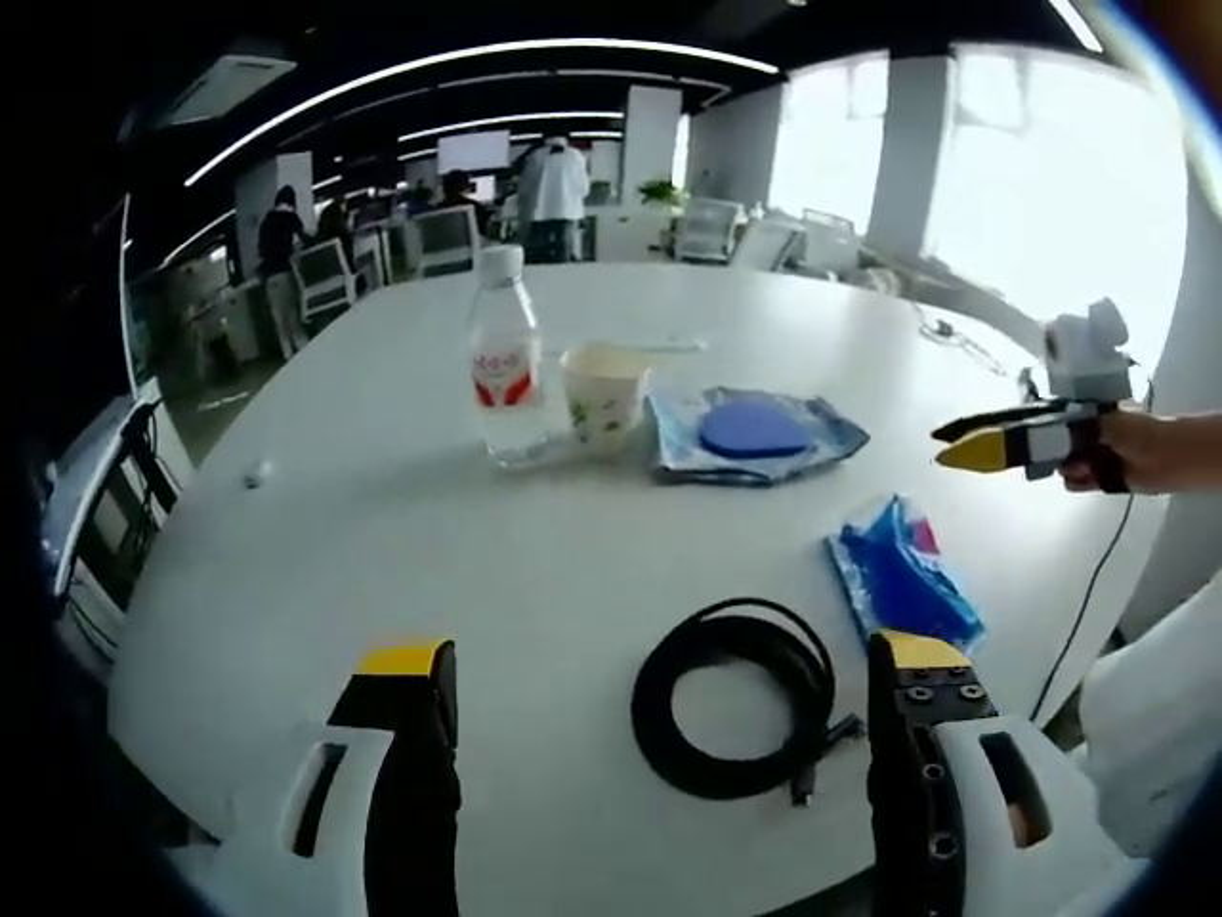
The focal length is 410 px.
Query: Based on the image, is the white paper cup less than 10 cm across?
Result: Yes.
Query: With respect to the picture, does the blue tissue pack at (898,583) head down or up to reach the white paper cup?
Result: Up.
Query: Which horizontal direction in the frame leads the blue tissue pack to the white paper cup?
Result: Left.
